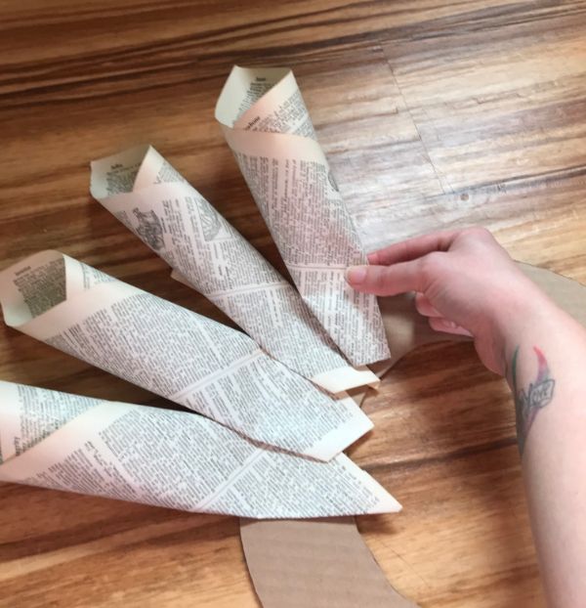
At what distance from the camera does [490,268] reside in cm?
61

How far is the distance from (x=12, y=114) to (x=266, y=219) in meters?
0.32

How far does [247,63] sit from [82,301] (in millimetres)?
352

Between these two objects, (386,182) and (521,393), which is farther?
(386,182)

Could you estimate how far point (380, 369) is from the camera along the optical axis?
697mm

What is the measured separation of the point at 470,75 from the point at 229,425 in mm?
508

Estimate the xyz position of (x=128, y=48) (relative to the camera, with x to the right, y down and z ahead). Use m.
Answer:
(-0.19, -0.30, 0.78)

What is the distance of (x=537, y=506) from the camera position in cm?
52

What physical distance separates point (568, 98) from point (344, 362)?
17.2 inches

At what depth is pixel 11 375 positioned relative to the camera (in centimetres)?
68

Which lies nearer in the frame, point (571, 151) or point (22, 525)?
point (22, 525)

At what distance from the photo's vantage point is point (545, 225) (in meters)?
0.75

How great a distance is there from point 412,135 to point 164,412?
425 millimetres

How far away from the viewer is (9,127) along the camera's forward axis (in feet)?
2.45

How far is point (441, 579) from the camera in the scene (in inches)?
25.1

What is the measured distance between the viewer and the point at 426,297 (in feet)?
2.15

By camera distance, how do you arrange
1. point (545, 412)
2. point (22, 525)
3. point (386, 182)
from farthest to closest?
point (386, 182)
point (22, 525)
point (545, 412)

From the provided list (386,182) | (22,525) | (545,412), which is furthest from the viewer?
(386,182)

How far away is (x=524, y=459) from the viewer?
1.82 ft

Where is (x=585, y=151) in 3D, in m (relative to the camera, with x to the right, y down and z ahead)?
(0.35, -0.18, 0.78)

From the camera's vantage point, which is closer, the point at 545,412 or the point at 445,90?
the point at 545,412

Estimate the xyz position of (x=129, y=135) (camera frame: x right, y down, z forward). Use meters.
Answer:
(-0.19, -0.19, 0.75)

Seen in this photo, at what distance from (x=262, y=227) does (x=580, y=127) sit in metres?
0.40
